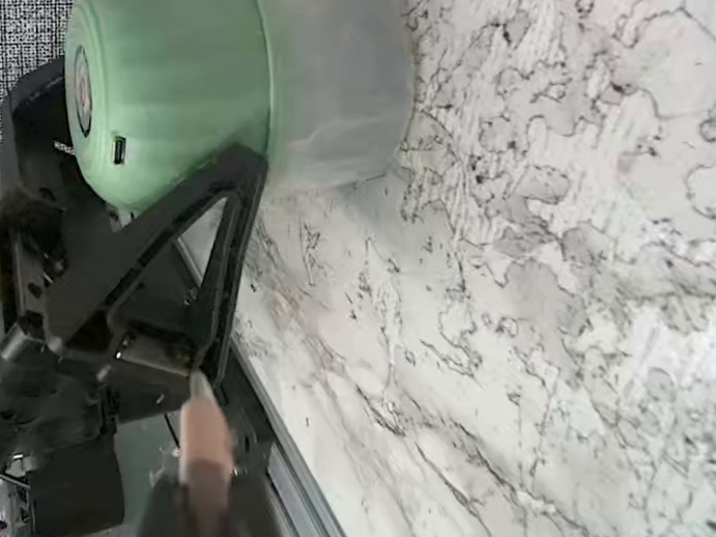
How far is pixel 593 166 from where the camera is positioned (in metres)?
0.204

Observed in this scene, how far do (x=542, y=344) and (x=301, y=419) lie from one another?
183 mm

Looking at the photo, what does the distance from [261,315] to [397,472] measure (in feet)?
0.438

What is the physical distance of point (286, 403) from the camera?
399 millimetres

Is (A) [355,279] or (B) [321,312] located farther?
(B) [321,312]

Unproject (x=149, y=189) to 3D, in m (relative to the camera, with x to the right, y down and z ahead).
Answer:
(-0.073, -0.025, 0.232)

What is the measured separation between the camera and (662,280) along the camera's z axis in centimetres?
19.5

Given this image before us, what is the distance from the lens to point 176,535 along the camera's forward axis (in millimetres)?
84

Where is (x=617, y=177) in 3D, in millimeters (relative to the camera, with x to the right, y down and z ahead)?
(65, -24, 199)

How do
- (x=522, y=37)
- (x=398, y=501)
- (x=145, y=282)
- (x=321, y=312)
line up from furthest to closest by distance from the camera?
(x=321, y=312) → (x=398, y=501) → (x=145, y=282) → (x=522, y=37)

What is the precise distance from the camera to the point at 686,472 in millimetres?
201

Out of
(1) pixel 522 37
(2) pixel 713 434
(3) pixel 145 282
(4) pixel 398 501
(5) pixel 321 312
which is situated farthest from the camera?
(5) pixel 321 312

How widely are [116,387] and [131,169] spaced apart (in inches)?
2.61

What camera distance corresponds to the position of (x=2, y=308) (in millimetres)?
229

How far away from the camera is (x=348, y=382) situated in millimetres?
338

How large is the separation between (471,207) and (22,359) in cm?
16.1

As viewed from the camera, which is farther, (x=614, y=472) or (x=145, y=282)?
(x=145, y=282)

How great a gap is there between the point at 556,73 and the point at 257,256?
0.236 metres

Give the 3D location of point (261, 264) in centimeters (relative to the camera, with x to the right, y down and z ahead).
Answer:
(-5.9, -0.3, 40.6)

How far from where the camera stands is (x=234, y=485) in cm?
9.2

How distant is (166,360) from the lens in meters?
0.224

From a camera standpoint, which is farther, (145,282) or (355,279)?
(355,279)

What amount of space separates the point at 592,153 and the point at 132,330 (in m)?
0.142
